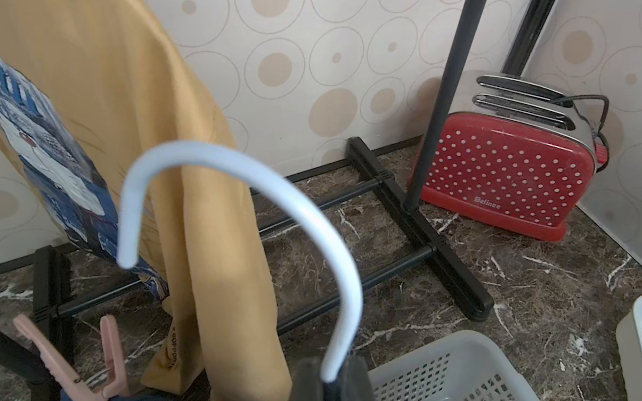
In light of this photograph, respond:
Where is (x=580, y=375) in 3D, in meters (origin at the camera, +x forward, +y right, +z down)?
(0.504, 0.362, 0.226)

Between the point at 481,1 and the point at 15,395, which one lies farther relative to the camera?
the point at 15,395

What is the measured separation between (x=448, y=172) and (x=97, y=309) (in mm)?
588

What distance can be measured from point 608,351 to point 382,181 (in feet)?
1.353

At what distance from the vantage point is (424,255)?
579 millimetres

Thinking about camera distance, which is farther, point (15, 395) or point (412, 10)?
point (412, 10)

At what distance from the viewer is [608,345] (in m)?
0.528

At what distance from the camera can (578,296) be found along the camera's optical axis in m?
0.573

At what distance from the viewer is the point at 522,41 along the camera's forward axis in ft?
2.407

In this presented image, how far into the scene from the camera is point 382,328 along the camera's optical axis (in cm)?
53.8

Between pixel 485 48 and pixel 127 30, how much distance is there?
0.778 metres

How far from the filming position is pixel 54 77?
0.645ft

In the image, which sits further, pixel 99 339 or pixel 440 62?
pixel 440 62

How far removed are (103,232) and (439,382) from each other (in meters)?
0.420

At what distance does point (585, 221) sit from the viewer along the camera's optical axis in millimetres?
663

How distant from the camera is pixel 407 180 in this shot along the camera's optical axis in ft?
2.333

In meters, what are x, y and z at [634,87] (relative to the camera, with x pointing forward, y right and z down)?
(0.597, 0.545, -0.185)
